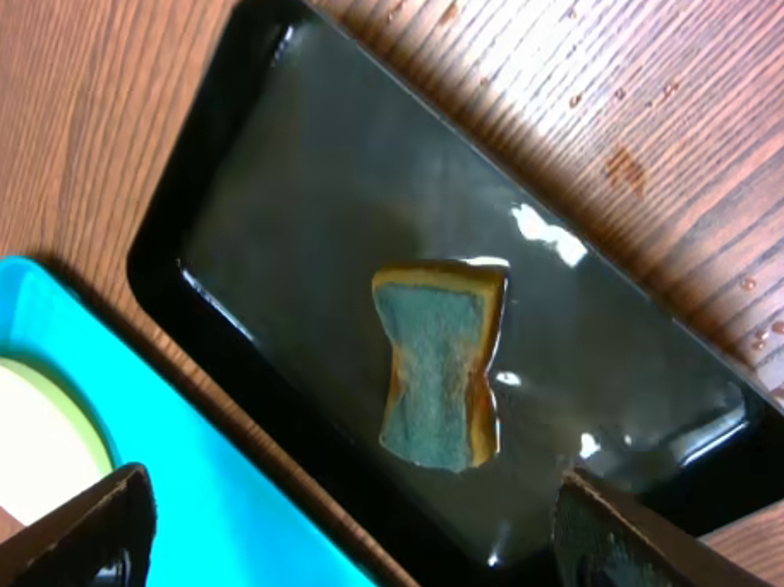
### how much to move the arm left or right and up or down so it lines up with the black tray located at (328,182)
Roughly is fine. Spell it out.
Left by thirteen millimetres; up by seven millimetres.

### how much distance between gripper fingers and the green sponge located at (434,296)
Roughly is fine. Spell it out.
One hundred fifty millimetres.

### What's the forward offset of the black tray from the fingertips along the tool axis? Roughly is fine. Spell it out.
One hundred ninety-five millimetres.

